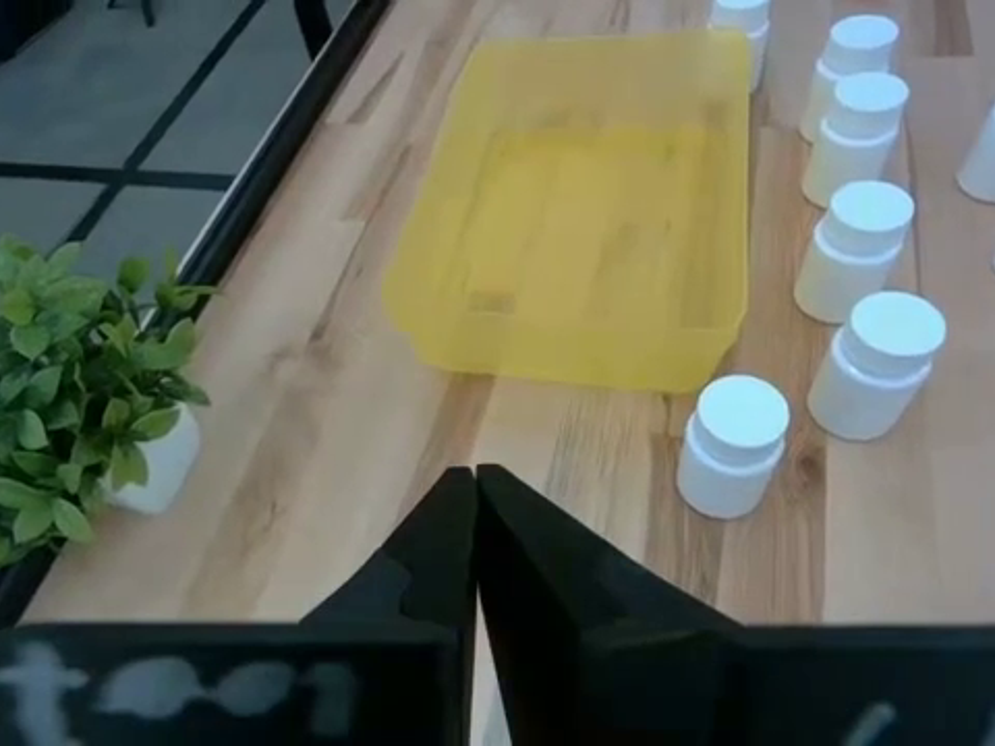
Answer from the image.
Tell me whether the jaws would still fall short of the yellow basket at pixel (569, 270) once pushed 80 cm along their axis.
Answer: nope
Tell the distance of the fingers tips to the small plant.
Answer: 28 cm
how much further forward from the gripper tips to the bottle at pixel (886, 342)
Answer: 18 cm
Do we move right or left to line up with the bottle at pixel (886, 342)?
Answer: right
Looking at this frame, should the TCP go left to align with the yellow basket?
Answer: nope
